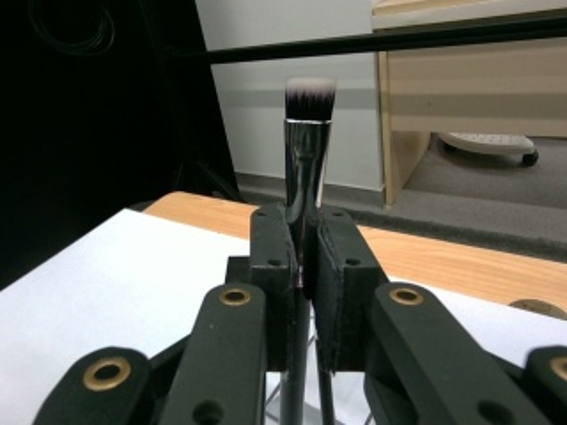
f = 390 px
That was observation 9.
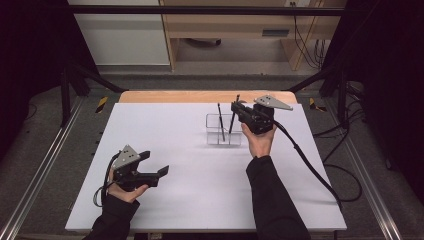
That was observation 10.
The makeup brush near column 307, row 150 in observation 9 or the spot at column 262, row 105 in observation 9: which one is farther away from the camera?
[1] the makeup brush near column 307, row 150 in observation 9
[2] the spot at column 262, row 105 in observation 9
2
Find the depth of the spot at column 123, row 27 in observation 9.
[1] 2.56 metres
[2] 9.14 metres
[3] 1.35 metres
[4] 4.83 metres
3
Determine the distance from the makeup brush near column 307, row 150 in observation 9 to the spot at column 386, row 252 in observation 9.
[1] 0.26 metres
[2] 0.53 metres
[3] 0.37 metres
3
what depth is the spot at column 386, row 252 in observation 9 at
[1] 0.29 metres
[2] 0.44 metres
2
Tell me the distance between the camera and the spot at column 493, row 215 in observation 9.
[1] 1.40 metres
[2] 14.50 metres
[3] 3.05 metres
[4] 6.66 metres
1
